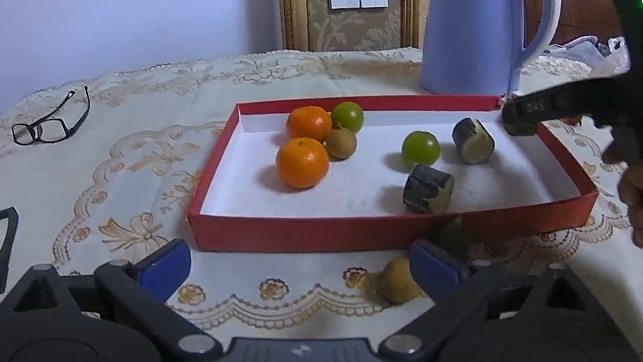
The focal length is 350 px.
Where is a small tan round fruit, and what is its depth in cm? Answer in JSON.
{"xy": [340, 145], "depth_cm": 31.6}
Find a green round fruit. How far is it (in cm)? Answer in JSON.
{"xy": [348, 114], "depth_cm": 35.0}
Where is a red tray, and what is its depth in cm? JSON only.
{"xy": [532, 187], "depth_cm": 26.9}
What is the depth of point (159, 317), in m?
0.068
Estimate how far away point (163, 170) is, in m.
0.328
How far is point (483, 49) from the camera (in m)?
0.396
